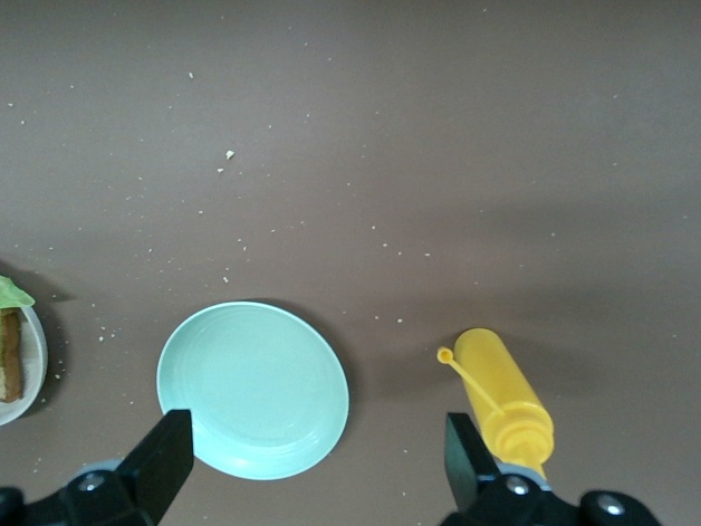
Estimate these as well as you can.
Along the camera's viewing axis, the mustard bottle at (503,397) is 29.7cm out.
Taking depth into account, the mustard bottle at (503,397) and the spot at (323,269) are 20.4cm apart.
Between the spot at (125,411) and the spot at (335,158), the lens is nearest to the spot at (335,158).
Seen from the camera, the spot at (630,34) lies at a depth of 35.2cm.
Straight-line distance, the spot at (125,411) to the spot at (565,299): 48.5cm.
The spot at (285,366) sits 44.6cm from the camera.
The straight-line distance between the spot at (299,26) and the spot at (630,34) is 27.7cm.
